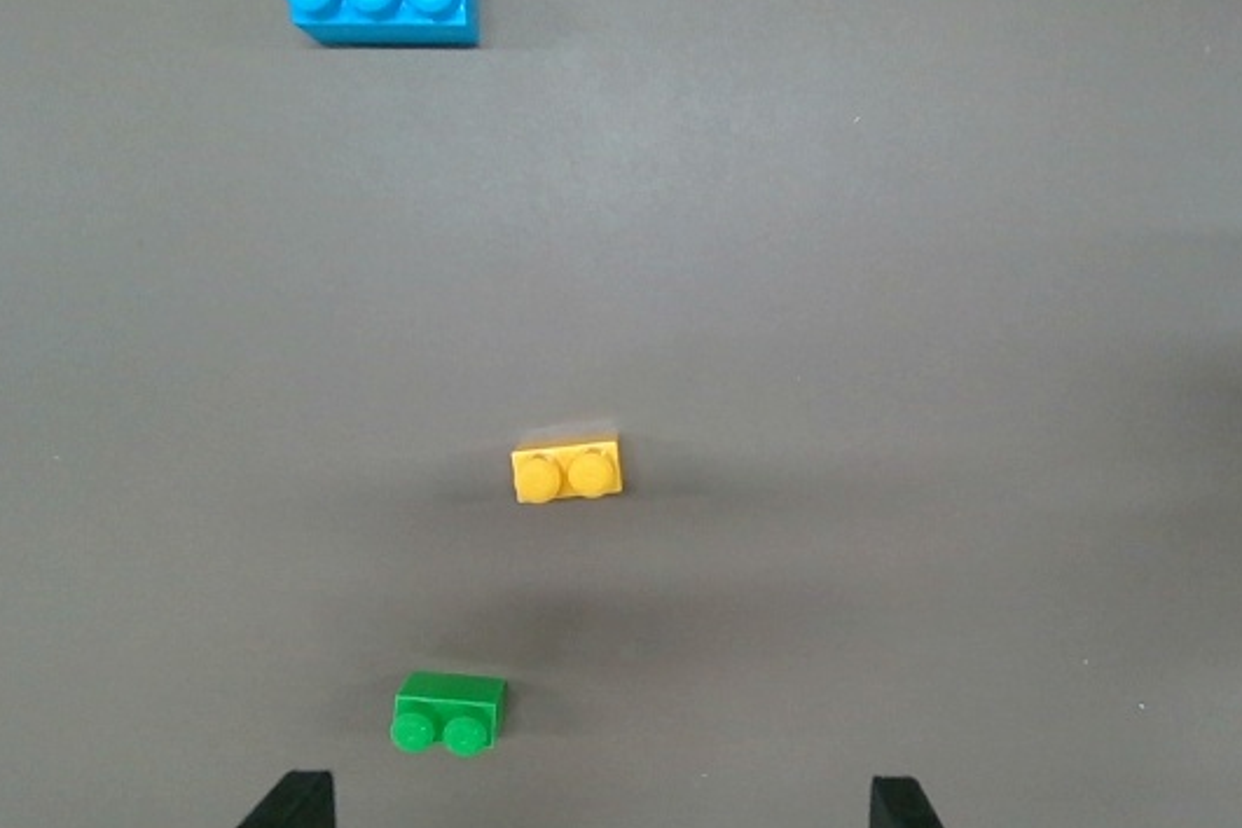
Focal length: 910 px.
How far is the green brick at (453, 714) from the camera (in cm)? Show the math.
Real size: about 6.4 cm
Endpoints: (395, 710), (500, 718)
Size in the image = sqrt((500 - 395)^2 + (718 - 710)^2) = 105 px
Distance = focal length * real size / size in the image = 910 * 6.4 / 105 = 55.5 cm
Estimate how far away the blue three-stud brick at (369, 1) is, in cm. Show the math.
Real size: about 9.7 cm
Endpoints: (288, 1), (475, 1)
Size in the image = 475 - 288 = 187 px
Distance = focal length * real size / size in the image = 910 * 9.7 / 187 = 47.2 cm
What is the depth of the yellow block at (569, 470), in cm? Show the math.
Real size: about 6.1 cm
Endpoints: (513, 477), (617, 465)
Size in the image = sqrt((617 - 513)^2 + (477 - 465)^2) = 105 px
Distance = focal length * real size / size in the image = 910 * 6.1 / 105 = 52.9 cm
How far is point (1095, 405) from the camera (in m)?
0.576
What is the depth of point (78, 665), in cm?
58.5
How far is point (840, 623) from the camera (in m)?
0.597
